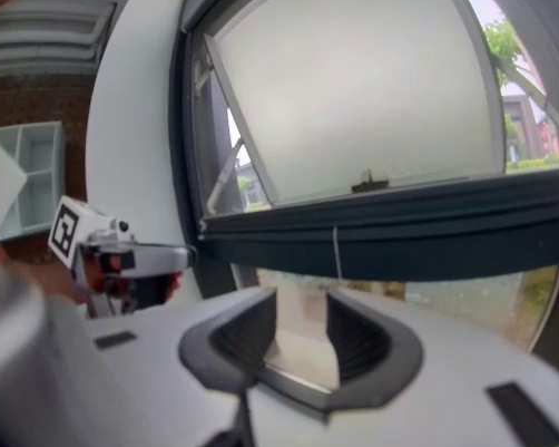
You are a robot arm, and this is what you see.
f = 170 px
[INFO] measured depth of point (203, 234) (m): 0.47
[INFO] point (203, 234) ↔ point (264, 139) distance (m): 0.40
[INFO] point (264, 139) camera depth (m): 0.59
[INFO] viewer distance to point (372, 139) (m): 0.39
